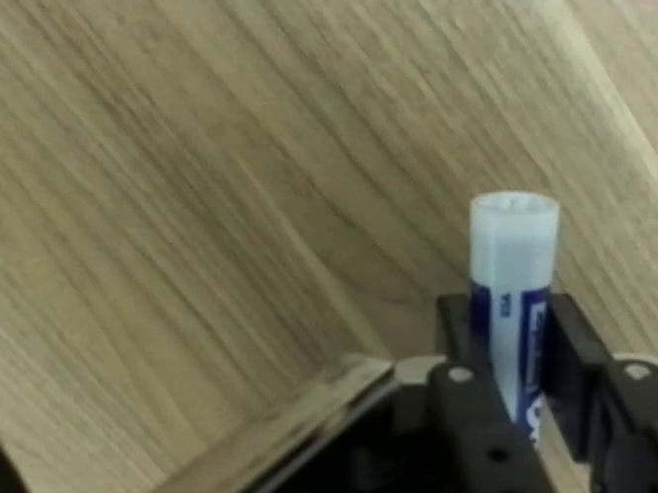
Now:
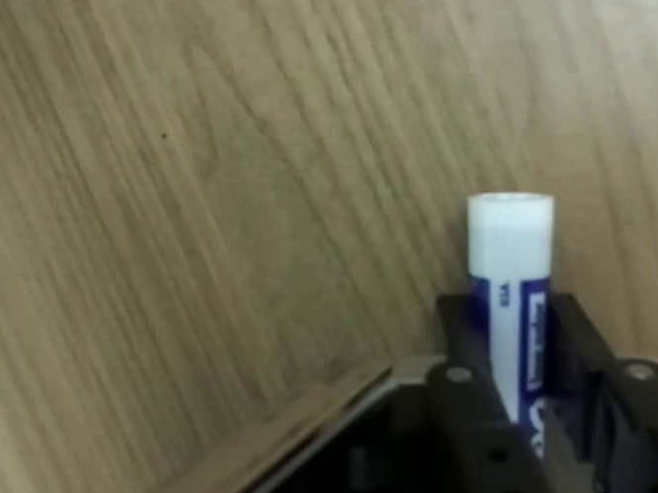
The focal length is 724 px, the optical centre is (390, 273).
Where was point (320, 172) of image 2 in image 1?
out of view
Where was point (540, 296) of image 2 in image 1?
moved
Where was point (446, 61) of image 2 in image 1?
out of view
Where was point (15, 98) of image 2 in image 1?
out of view
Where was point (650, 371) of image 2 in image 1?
on the gripper
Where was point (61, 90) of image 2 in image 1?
out of view
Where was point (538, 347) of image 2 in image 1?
moved
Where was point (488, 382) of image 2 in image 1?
on the gripper
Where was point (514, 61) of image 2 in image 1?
out of view
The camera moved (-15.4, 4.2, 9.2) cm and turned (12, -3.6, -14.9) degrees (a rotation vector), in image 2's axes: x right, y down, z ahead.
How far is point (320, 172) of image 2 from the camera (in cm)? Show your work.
In image 1: out of view, so can't triangulate
Estimated depth: about 18.7 cm
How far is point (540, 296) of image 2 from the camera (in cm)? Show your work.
In image 1: it moved, so can't triangulate
Estimated depth: about 16.4 cm
